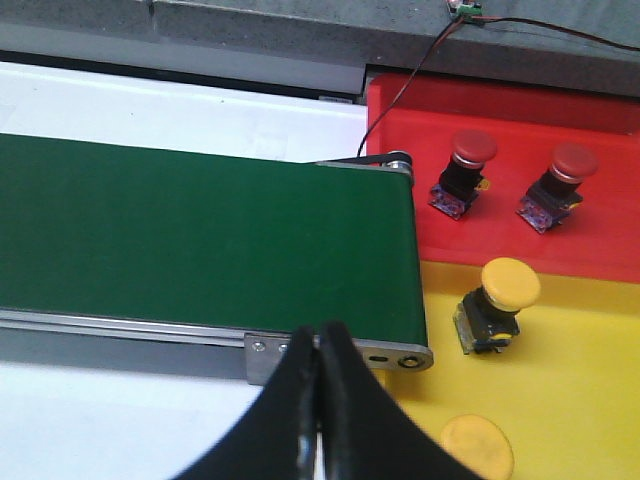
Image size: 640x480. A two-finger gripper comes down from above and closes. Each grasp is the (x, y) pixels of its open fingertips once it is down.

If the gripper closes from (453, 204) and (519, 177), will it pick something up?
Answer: No

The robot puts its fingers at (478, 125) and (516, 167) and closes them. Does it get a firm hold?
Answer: No

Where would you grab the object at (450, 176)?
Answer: [[432, 158], [498, 181]]

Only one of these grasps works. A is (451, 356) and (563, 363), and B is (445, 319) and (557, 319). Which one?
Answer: B

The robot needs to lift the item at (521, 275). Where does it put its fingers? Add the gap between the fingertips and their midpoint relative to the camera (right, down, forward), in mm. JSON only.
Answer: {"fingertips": [[457, 281], [536, 330]], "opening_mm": 59, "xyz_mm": [123, 53, 340]}

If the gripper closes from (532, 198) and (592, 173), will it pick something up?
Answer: Yes

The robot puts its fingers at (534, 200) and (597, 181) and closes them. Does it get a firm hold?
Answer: Yes

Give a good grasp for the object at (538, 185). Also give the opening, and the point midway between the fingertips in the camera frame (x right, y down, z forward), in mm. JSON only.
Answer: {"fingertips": [[528, 168], [593, 199]], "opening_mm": 57, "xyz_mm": [208, -38, 423]}

